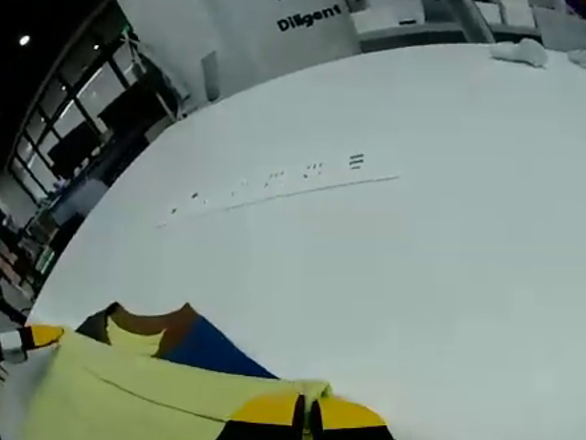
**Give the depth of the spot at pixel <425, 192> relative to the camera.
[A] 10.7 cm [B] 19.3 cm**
B

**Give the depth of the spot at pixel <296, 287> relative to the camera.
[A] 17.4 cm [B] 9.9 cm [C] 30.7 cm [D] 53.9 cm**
A

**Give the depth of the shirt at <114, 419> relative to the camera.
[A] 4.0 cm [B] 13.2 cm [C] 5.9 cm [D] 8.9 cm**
B

